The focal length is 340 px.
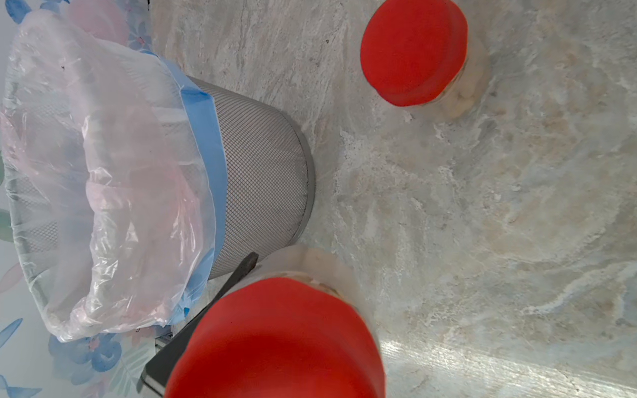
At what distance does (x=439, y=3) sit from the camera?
243 mm

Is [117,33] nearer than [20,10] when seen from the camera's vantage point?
No

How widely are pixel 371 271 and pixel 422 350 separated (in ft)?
0.329

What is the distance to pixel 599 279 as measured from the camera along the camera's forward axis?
0.298m

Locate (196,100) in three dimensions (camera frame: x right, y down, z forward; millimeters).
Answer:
(-107, -79, 291)

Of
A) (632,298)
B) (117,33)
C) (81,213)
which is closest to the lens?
(632,298)

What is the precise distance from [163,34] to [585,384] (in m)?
0.781

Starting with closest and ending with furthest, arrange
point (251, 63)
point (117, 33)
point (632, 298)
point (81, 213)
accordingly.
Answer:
point (632, 298), point (81, 213), point (251, 63), point (117, 33)

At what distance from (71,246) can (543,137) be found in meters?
0.497

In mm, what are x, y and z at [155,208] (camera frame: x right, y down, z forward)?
(-121, 7, 239)

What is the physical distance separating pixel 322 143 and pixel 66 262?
0.335 m

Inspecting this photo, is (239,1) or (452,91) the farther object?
(239,1)

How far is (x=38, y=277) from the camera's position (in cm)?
33.4

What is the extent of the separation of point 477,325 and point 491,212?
0.354 ft

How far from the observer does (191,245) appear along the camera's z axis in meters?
0.279

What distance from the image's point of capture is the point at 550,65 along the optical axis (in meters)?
0.317

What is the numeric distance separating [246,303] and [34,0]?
76.1 centimetres

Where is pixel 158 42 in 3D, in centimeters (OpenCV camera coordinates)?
(-31.9, -28.6, 66.5)

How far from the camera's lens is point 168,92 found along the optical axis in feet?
0.950

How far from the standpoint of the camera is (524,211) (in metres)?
0.327

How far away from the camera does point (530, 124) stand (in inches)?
12.79

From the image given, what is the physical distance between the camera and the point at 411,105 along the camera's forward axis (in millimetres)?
272
